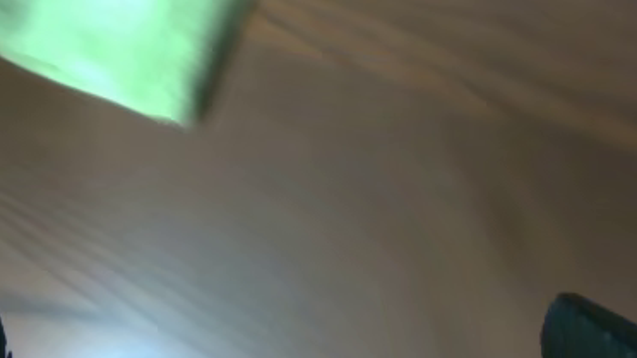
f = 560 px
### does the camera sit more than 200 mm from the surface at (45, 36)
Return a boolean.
true

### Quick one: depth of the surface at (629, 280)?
Seen from the camera, the surface at (629, 280) lies at a depth of 290 mm.

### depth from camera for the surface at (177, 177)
Along the camera's viewing axis, the surface at (177, 177) is 321 mm out.

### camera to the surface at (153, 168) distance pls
In this image, the depth of the surface at (153, 168) is roughly 323 mm.

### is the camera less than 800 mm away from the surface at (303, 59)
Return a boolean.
true

